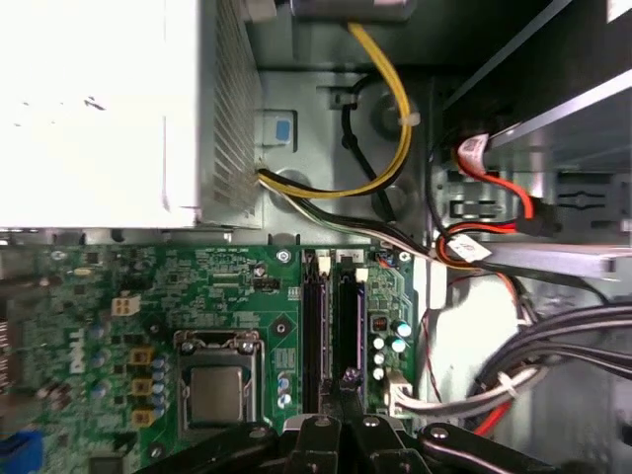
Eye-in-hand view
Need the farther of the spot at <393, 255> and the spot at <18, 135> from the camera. The spot at <393, 255>.
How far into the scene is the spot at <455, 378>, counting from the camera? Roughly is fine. 25 cm.
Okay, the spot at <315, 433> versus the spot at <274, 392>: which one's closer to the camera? The spot at <315, 433>.
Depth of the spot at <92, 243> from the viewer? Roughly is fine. 23 cm.
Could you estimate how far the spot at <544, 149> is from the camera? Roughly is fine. 18 cm.
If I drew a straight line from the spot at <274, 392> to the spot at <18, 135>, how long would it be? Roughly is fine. 19 cm.
